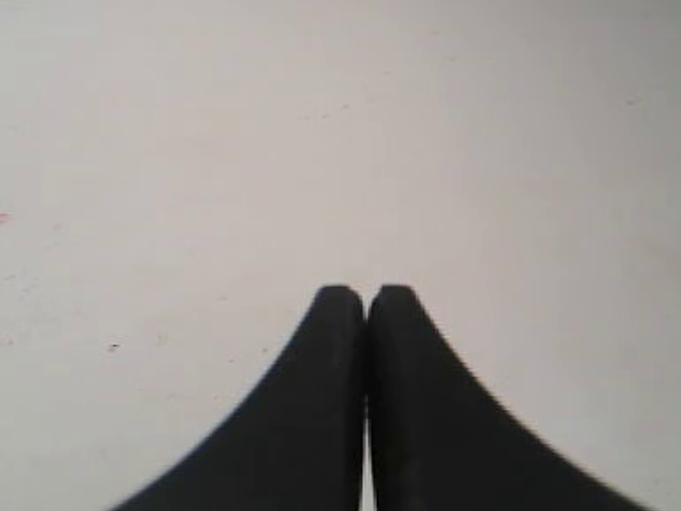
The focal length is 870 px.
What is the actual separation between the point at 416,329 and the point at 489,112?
0.41 meters

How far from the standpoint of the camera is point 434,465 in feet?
0.24

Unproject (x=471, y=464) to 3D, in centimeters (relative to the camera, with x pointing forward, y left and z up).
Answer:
(7.4, -1.1, -1.7)

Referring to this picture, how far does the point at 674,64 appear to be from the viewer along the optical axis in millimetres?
520

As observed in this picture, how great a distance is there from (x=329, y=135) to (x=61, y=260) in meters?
0.16

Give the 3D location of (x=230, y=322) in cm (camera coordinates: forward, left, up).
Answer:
(38.2, 4.7, -2.9)

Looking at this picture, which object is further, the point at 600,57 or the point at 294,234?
the point at 600,57

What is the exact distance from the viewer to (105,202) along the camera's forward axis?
0.46 meters

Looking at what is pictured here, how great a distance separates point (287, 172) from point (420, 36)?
17.0 cm

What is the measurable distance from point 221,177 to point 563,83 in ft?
0.69

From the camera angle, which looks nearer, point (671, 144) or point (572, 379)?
point (572, 379)

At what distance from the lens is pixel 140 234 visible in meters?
0.43

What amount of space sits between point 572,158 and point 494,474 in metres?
0.40

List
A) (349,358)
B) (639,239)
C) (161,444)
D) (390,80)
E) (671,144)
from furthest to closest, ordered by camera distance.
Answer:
(390,80)
(671,144)
(639,239)
(161,444)
(349,358)

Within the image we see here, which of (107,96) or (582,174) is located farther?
(107,96)

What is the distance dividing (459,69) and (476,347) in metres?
0.23

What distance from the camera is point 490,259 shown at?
0.40 meters

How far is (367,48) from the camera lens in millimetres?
565

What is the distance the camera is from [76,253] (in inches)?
16.78

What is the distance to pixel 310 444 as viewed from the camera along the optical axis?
0.08 m

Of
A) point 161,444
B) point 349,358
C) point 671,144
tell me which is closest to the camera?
point 349,358

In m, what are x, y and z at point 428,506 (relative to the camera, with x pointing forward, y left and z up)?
(0.067, -0.007, -0.018)

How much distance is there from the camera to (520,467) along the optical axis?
7.4cm
